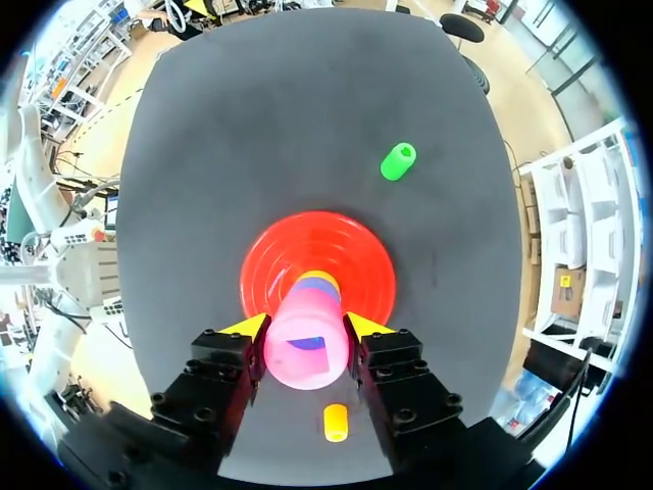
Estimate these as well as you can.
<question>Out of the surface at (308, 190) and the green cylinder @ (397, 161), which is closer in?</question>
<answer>green cylinder @ (397, 161)</answer>
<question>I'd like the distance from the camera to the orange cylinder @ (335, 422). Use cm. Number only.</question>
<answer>19.6</answer>
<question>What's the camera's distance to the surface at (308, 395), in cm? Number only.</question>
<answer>23.2</answer>
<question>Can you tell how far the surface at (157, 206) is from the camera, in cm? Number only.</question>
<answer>26.0</answer>
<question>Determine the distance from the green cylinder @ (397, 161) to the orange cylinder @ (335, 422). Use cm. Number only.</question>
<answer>31.2</answer>
